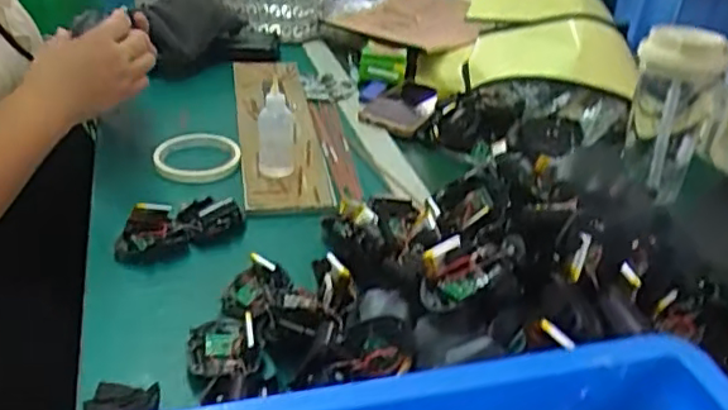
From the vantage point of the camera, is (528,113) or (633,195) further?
(528,113)

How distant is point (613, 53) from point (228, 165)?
0.58 metres

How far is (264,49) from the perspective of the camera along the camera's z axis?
106.3 cm

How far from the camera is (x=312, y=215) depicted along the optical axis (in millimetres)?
690

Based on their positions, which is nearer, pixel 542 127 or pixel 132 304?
pixel 132 304

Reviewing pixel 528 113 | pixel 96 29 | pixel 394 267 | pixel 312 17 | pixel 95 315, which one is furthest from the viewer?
pixel 312 17

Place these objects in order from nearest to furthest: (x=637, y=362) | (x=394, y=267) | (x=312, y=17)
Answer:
(x=637, y=362) → (x=394, y=267) → (x=312, y=17)

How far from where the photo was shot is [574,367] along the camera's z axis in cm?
43.1

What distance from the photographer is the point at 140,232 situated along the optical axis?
632mm

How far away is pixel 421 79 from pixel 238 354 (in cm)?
67.5

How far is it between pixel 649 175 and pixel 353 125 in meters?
0.35

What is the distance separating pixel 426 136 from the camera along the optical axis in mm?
896

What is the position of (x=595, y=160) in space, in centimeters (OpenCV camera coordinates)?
(17.7, -3.4, 53.9)

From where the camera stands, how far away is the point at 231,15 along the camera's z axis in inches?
43.74

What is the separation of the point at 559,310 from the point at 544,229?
0.241ft

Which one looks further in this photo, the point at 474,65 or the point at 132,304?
the point at 474,65

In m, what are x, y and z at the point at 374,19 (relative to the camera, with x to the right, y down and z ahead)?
(0.019, -0.332, 1.265)

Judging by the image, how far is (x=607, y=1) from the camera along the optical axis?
1.06 meters

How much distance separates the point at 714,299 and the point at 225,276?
15.93 inches

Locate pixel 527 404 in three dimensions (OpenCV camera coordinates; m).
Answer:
(0.099, 0.120, 0.433)

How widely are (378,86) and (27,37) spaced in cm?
45.3

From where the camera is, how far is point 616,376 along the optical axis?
43.9cm

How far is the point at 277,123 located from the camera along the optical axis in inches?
28.31
